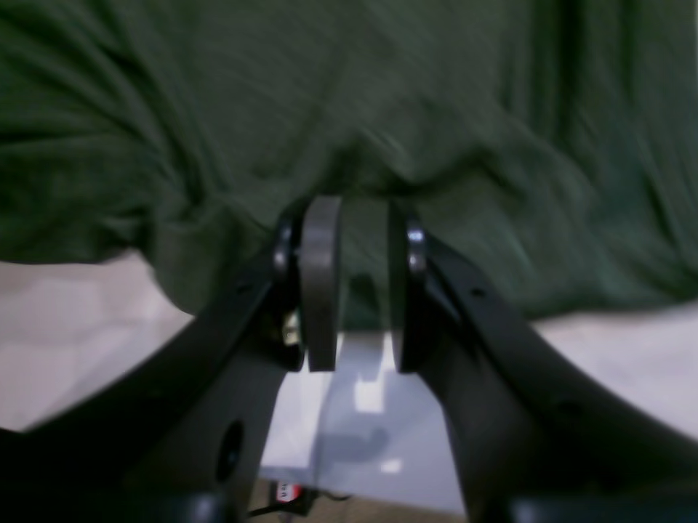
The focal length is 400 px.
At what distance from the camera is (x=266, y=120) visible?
20.6 cm

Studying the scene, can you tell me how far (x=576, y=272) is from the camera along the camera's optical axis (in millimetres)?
180

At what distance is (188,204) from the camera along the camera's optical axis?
21.0cm

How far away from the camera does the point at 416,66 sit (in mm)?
195

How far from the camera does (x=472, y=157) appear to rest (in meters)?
0.189

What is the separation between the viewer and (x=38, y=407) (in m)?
0.227

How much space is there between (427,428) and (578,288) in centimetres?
9.7

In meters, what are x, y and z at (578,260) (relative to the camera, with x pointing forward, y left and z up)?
(0.180, -0.105, 0.000)

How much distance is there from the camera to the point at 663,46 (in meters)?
0.176

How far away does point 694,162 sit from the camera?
175mm

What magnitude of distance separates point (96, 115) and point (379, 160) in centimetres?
15.8

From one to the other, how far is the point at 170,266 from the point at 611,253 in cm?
20.4

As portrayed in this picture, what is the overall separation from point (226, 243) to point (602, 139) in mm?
181

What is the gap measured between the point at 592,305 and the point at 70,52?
0.300 metres

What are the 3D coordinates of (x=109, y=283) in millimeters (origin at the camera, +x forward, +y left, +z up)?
(222, 131, -12)

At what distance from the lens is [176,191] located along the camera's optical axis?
212 millimetres

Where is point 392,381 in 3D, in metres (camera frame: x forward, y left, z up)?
(0.196, -0.022, -0.059)

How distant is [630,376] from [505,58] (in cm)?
16.0
